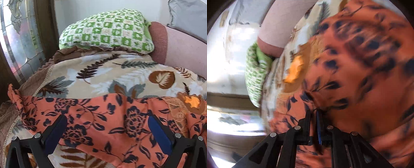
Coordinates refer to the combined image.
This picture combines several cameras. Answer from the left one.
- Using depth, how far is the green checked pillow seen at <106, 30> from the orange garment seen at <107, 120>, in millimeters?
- approx 386mm
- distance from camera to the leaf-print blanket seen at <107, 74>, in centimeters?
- Depth: 34.2cm.
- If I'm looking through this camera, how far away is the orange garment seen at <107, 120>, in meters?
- Somewhere near 0.193m.
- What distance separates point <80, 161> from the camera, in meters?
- Roughly 0.134m.
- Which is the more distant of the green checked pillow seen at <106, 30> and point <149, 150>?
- The more distant is the green checked pillow seen at <106, 30>.
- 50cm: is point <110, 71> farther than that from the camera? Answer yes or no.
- no
